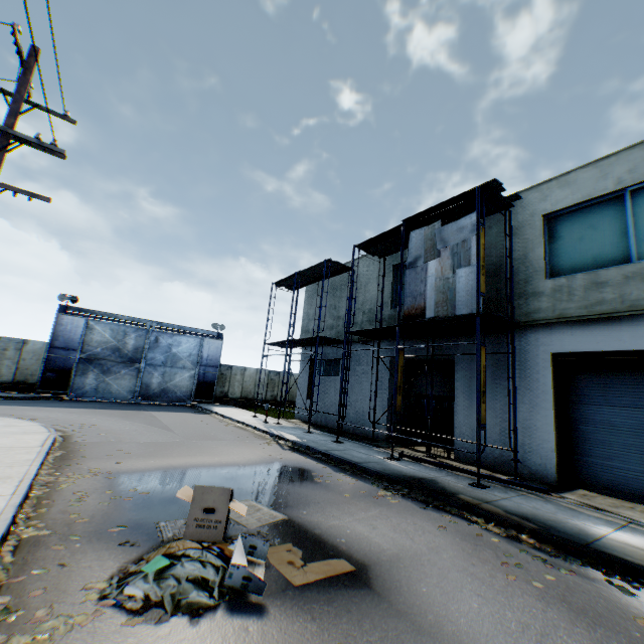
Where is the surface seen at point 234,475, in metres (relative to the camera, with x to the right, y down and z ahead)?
(-2.17, 3.83, 8.03)

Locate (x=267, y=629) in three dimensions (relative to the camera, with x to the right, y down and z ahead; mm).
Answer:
(-528, 2961, 3102)

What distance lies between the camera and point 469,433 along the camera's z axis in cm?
1195

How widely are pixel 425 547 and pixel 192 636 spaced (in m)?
3.65

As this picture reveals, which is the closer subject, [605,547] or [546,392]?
[605,547]

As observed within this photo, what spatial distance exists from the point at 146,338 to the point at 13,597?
962 inches

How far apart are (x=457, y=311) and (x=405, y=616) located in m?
8.31

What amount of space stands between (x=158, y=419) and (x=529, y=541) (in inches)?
640

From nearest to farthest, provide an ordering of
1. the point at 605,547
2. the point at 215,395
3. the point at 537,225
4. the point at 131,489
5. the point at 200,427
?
the point at 605,547, the point at 131,489, the point at 537,225, the point at 200,427, the point at 215,395

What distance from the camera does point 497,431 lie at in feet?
36.6

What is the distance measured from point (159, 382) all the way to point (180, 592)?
2454cm

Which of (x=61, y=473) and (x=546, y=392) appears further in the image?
(x=546, y=392)

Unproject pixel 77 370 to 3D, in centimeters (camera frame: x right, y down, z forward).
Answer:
(-1704, 341, 2248)

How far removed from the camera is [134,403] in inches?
928

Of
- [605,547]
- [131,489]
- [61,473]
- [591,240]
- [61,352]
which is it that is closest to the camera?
[605,547]

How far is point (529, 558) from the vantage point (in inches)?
201

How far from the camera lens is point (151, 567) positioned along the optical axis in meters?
3.91

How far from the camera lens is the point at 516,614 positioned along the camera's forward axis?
12.1 ft

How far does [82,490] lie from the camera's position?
6.09 m

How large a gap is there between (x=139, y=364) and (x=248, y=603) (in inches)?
984

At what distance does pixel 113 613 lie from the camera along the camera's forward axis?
3.11 m

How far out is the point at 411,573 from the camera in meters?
4.35

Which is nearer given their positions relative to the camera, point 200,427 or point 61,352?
point 200,427
